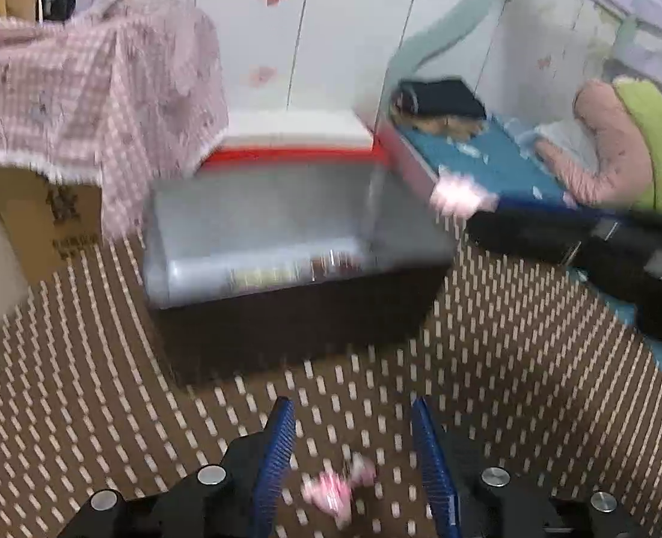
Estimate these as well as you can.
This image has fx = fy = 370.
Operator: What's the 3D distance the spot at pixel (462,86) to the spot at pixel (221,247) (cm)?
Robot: About 139.4 centimetres, straight-line.
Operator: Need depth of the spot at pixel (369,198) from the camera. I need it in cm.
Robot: About 24.6 centimetres from the camera.
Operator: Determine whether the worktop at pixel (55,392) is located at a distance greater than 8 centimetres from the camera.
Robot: yes
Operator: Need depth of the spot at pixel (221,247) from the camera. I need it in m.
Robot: Roughly 0.236 metres from the viewpoint.
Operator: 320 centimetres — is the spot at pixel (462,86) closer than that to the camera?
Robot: yes
